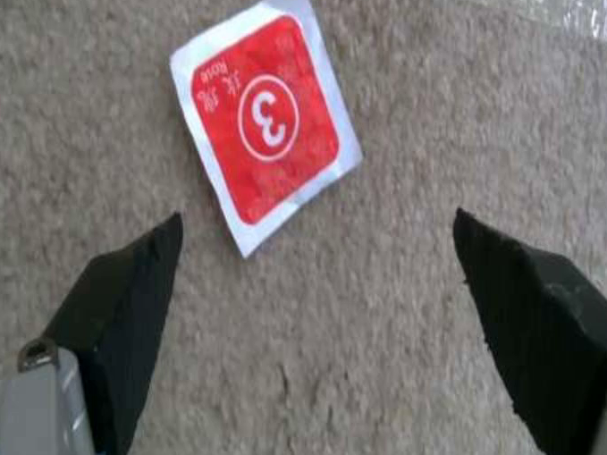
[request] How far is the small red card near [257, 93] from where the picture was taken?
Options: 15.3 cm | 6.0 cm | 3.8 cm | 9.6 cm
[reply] 15.3 cm
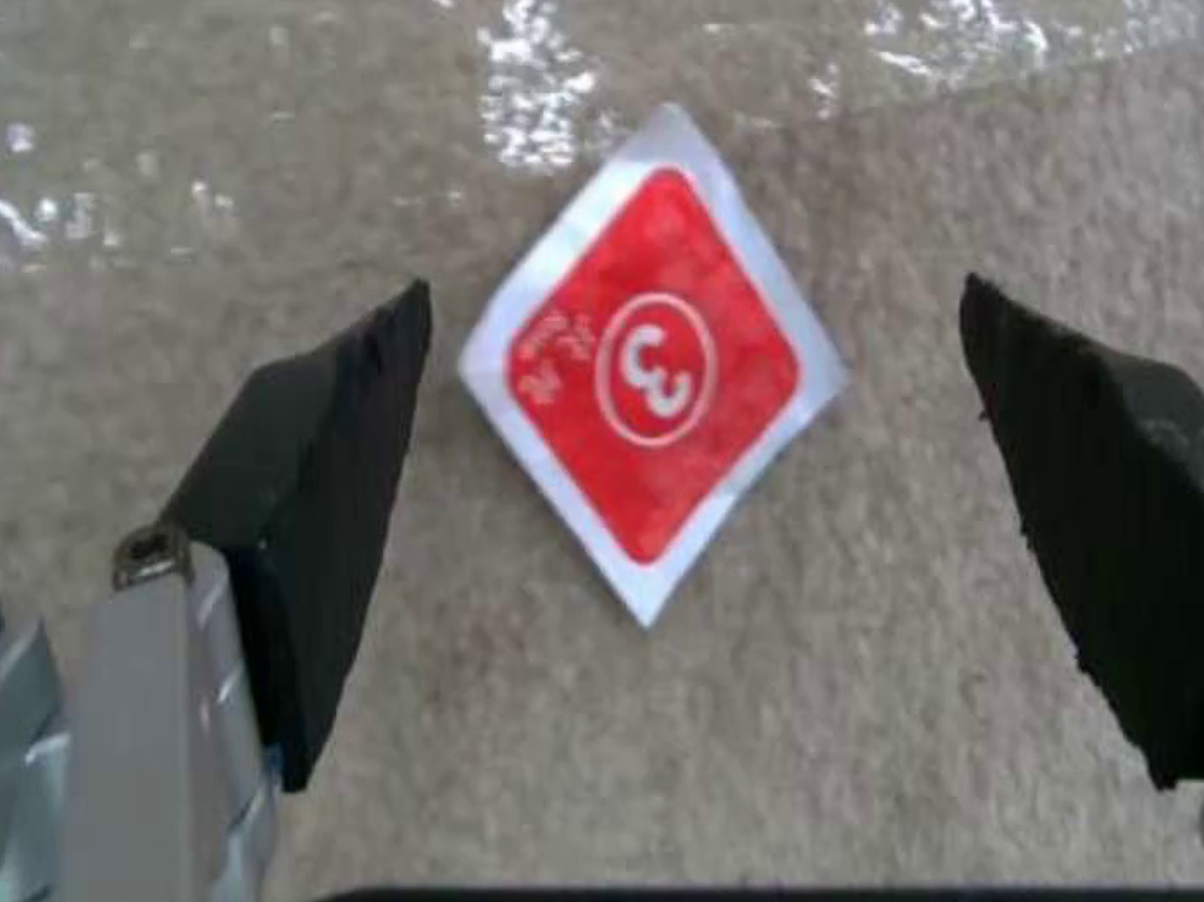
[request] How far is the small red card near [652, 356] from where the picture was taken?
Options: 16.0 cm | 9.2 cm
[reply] 16.0 cm
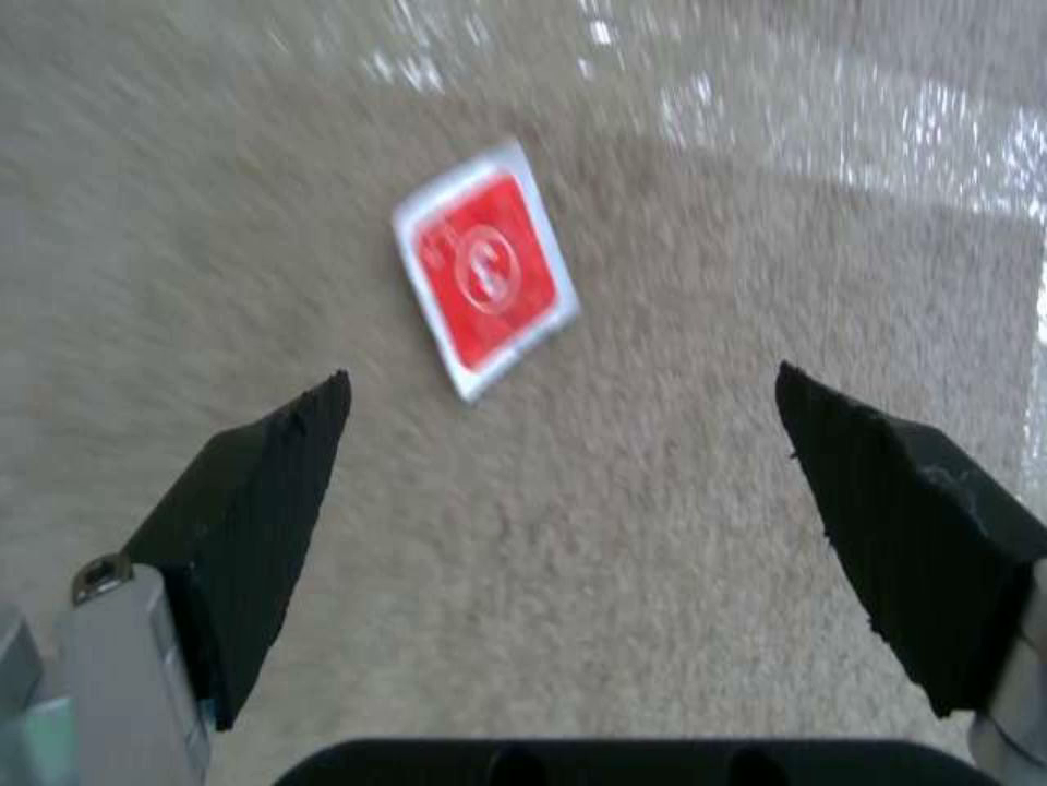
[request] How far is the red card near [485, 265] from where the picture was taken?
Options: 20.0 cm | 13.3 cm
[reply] 20.0 cm
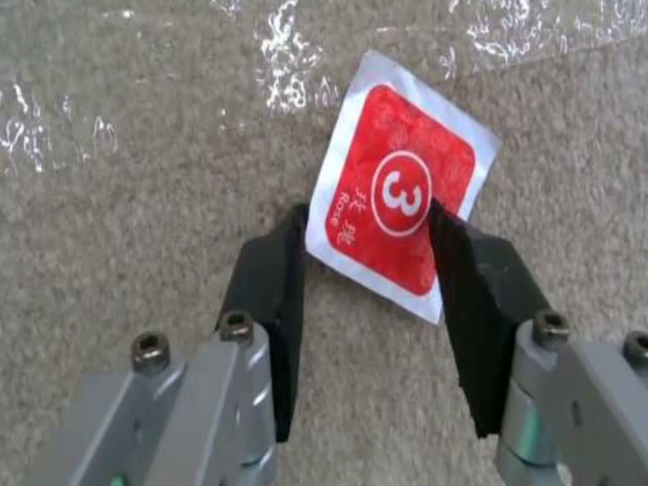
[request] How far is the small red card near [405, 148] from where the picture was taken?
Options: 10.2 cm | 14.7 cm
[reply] 14.7 cm
